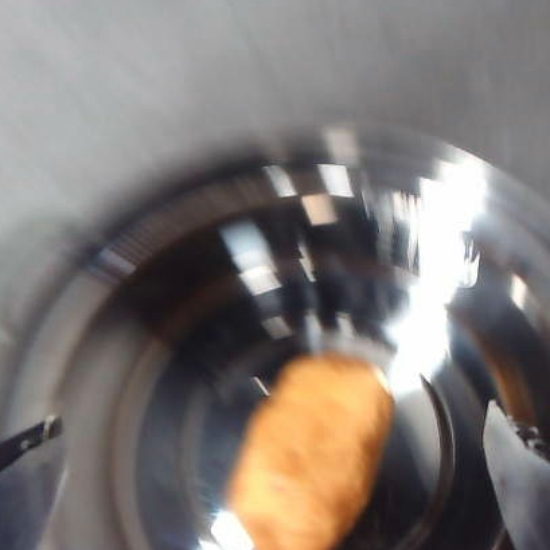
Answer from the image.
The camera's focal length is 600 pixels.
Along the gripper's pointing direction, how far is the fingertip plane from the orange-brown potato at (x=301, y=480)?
3.2 inches.

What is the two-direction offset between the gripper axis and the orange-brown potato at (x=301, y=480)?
0.3 inches right, 2.8 inches down.

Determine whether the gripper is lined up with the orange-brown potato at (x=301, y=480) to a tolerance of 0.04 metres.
No.

